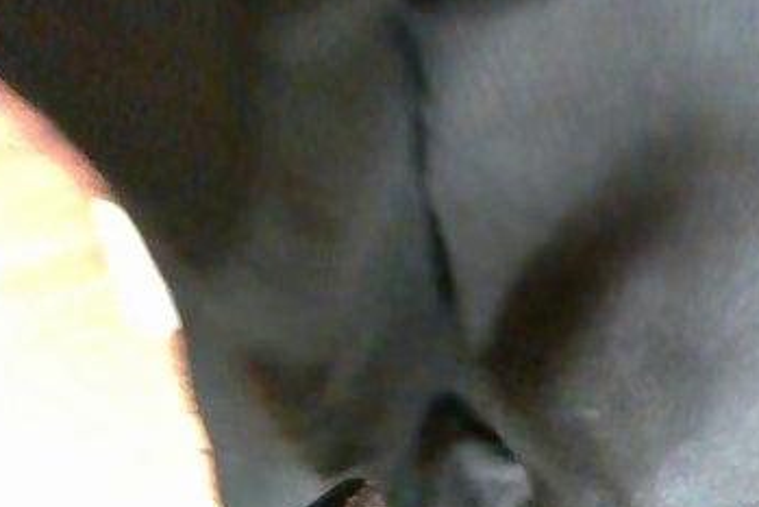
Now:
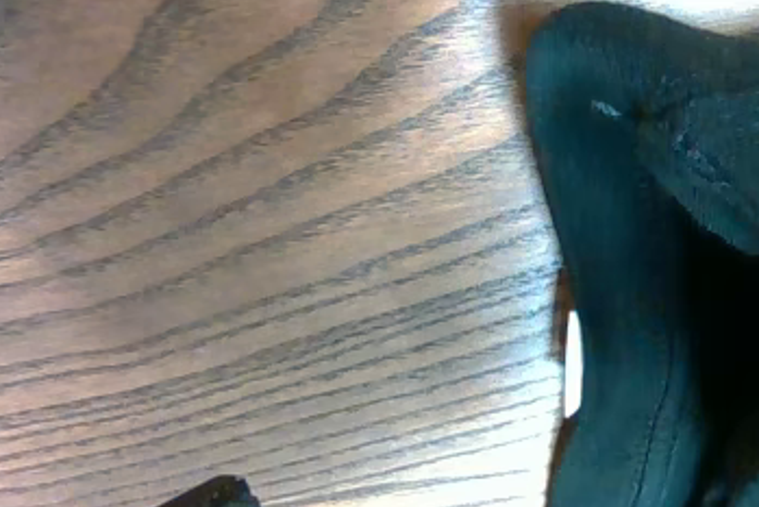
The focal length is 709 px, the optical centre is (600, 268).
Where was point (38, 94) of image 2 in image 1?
out of view
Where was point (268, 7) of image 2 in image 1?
out of view
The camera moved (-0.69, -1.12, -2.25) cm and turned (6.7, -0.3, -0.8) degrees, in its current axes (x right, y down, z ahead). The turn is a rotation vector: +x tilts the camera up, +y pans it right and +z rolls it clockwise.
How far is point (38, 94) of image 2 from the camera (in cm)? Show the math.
Same point in image 1: out of view, so can't triangulate
Depth ≈ 11.8 cm
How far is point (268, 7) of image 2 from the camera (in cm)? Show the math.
Same point in image 1: out of view, so can't triangulate
Depth ≈ 11.7 cm
